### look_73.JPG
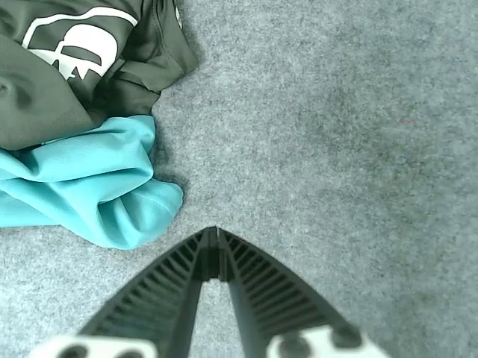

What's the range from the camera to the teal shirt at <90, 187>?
23.2 centimeters
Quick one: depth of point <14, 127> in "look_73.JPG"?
22.5 centimeters
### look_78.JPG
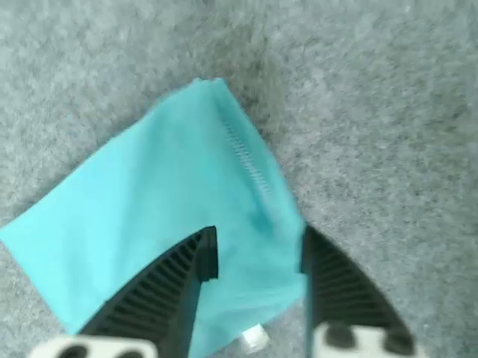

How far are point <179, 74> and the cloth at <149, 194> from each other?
8.1 centimeters
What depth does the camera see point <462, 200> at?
21.6 centimeters
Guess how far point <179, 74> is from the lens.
22.1 centimeters
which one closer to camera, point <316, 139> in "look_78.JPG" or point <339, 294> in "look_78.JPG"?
Point <339, 294> in "look_78.JPG"
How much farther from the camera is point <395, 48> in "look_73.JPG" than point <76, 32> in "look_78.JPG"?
4.1 centimeters
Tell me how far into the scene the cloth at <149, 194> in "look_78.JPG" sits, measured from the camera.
21.5 centimeters
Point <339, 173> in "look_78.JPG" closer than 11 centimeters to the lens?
Nope
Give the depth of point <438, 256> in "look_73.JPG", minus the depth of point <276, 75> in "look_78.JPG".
4.2 centimeters
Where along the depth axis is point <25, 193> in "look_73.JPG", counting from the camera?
24.3 centimeters
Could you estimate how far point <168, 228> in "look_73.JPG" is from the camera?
27.9 centimeters
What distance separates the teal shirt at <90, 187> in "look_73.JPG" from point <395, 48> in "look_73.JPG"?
25.0 centimeters
